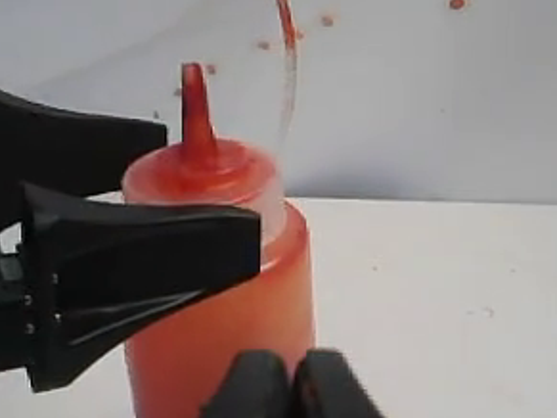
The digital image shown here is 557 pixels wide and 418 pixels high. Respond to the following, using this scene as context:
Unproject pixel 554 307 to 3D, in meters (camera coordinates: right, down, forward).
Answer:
(0.172, 0.061, 0.590)

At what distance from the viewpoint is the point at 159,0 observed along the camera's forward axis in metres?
0.653

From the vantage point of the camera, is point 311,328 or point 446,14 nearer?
point 311,328

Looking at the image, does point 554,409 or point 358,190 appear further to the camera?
point 358,190

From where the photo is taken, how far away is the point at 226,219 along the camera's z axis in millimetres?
292

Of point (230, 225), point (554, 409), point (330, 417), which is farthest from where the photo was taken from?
point (554, 409)

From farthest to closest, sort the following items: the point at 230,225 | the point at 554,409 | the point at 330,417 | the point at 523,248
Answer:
the point at 523,248 → the point at 554,409 → the point at 230,225 → the point at 330,417

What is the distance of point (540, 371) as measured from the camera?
20.91 inches

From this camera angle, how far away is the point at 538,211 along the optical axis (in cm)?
71.0

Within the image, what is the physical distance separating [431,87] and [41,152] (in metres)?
0.395

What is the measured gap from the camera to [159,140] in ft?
1.266

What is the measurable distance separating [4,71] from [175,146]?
392 mm

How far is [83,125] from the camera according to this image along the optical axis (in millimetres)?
365

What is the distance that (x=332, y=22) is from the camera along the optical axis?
67.9 cm

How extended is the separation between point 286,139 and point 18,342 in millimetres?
472

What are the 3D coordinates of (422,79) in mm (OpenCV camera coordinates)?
(105, -94, 689)

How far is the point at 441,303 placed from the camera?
60.0 cm

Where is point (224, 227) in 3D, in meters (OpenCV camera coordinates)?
(-0.017, 0.006, 0.292)

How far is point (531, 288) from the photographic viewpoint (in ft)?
2.009

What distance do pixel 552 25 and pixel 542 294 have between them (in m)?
0.188

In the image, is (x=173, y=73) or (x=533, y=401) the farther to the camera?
(x=173, y=73)

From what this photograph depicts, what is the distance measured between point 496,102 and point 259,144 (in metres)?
0.182

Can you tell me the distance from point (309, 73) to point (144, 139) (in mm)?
338
